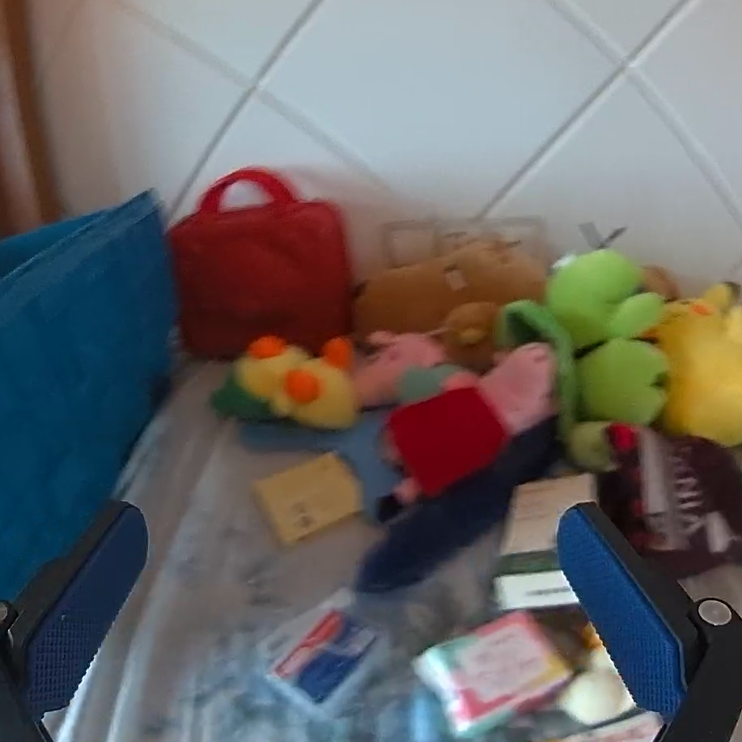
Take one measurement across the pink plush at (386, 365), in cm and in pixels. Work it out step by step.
Physical size ≈ 11.2 cm
Opposite edges: (356, 389), (425, 334)
Size in the image = √((425 − 356)² + (389 − 334)²) = 88 px
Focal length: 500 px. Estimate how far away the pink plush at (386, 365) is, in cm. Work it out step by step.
Distance = focal length × physical size / size in the image = 500 × 11.2 / 88 = 63.6 cm
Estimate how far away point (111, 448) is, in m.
0.481
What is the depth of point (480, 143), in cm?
71.9
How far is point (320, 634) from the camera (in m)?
0.347
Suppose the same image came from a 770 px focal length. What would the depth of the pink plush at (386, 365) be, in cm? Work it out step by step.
Distance = focal length × physical size / size in the image = 770 × 11.2 / 88 = 98.0 cm
